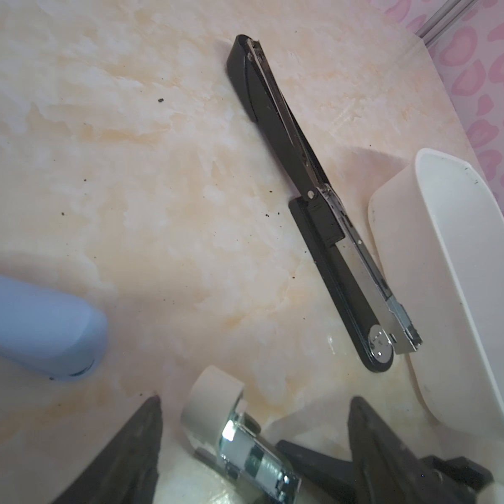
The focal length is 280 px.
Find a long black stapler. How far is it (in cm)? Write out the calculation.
Pixel: (377, 321)
Endpoints: (230, 53), (393, 353)
Span in the image = sqrt((393 - 230)**2 + (353 - 53)**2) = 341 px
True span ~ 27.6 cm
Distance = focal length * true span / span in the image = 280 * 27.6 / 341 = 22.7 cm
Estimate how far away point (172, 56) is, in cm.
22.9
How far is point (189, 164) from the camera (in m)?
0.204
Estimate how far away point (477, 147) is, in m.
0.605
